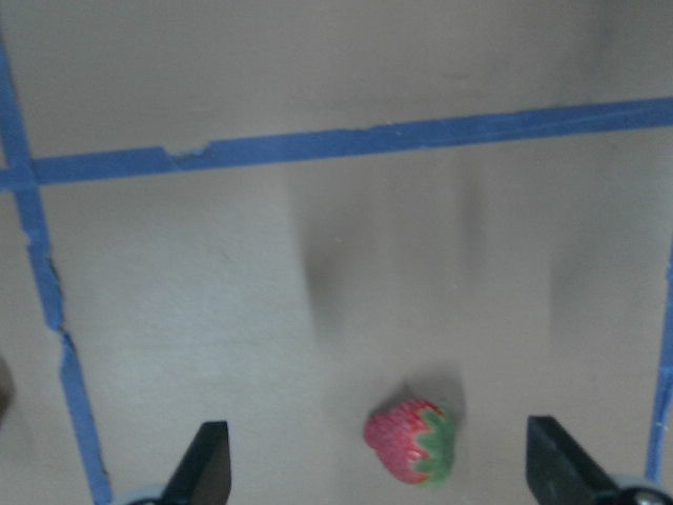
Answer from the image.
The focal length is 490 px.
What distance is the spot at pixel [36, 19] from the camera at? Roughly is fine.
approx. 16 cm
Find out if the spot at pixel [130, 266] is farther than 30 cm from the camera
nope
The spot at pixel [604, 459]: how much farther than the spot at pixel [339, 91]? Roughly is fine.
approx. 4 cm
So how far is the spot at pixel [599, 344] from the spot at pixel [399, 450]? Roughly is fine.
approx. 9 cm
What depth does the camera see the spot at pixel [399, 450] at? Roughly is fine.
approx. 18 cm
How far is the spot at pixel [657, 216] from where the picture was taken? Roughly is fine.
approx. 18 cm
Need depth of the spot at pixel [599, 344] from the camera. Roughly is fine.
approx. 19 cm
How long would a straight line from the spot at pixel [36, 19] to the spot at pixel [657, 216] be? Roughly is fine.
approx. 23 cm
